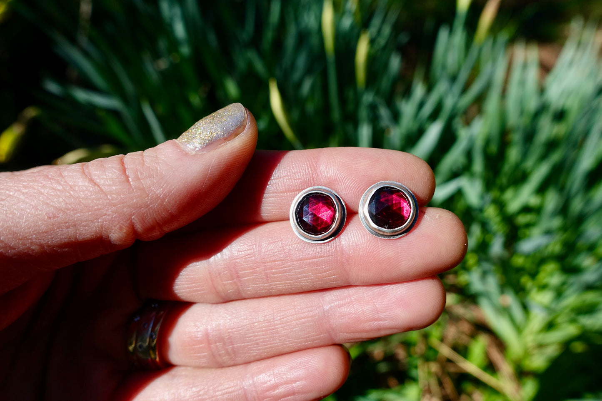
true width of the garnet earring at x=388, y=209 (inches): 0.5
the round silver setting at x=382, y=229 grip opening (inches): 0.5
the faceted gemstone at x=389, y=207 depth estimate (inches): 4.1
